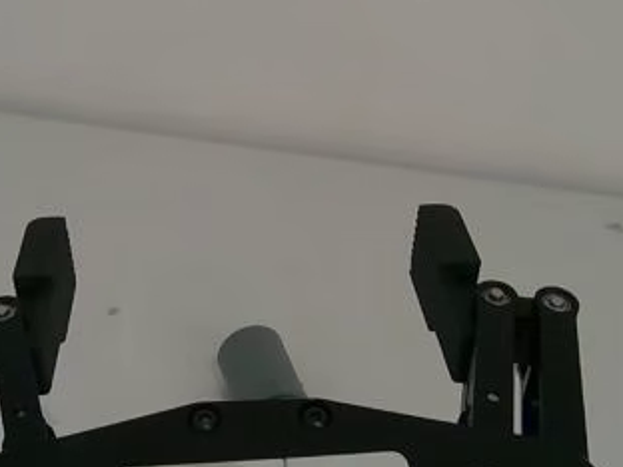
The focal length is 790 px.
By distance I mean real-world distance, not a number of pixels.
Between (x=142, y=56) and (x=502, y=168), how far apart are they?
22.3 cm

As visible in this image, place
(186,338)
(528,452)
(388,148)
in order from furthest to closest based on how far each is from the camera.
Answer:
(388,148), (186,338), (528,452)

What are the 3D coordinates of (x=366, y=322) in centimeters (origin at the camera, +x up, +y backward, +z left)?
(-4.1, -38.0, -2.5)

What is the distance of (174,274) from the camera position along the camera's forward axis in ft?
1.259

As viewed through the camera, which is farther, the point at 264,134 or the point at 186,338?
the point at 264,134

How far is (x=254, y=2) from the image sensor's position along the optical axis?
42.7cm

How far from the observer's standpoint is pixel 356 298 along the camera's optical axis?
0.393 meters

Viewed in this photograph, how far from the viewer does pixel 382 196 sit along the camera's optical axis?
1.514ft

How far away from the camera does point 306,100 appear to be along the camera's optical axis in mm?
465

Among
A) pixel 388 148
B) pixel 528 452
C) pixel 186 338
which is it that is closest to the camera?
pixel 528 452

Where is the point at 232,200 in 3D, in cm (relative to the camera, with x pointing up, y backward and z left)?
(1.9, -43.8, 4.5)

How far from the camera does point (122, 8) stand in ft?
1.430

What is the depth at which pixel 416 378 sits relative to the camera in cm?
35.3

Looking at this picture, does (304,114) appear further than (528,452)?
Yes

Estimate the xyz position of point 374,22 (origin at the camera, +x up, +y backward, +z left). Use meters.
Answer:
(0.116, -0.428, -0.034)

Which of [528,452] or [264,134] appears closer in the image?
[528,452]

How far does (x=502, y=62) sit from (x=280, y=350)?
8.78 inches

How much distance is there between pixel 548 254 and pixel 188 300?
0.632ft

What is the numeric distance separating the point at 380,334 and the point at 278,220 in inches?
3.63

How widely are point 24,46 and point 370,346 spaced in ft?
0.902

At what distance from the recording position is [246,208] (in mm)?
436

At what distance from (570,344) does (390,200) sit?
1.032 feet

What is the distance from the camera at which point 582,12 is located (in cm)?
41.5
